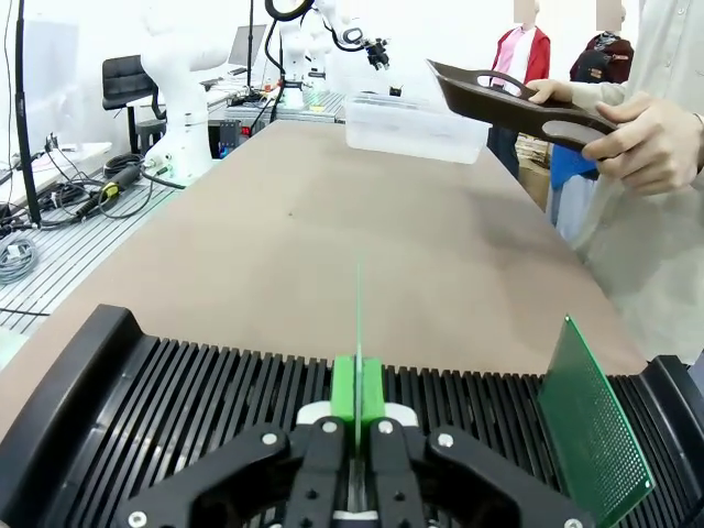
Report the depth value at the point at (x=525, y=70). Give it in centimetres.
~215.9 cm

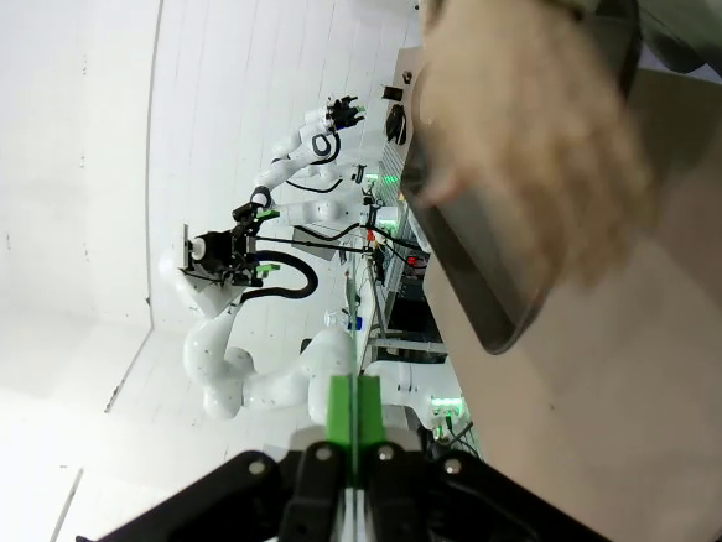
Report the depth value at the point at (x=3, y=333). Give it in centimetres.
~312.5 cm

